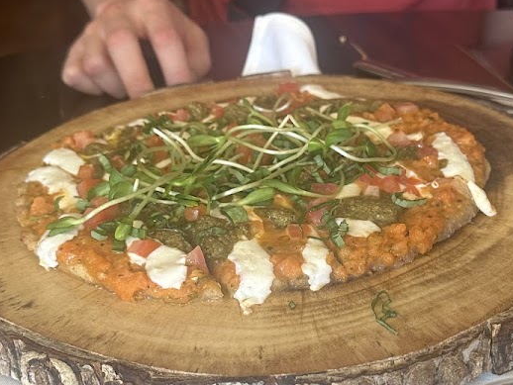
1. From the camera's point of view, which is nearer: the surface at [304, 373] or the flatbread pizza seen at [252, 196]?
The surface at [304, 373] is the nearer one.
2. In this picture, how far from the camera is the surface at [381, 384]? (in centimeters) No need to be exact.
I'd say 60 centimeters.
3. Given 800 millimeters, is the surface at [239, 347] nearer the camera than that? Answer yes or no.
Yes.
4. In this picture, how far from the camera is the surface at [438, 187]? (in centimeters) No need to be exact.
Close to 70 centimeters.
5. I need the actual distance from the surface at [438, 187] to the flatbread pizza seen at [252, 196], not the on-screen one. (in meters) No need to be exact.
About 0.10 meters, straight-line.
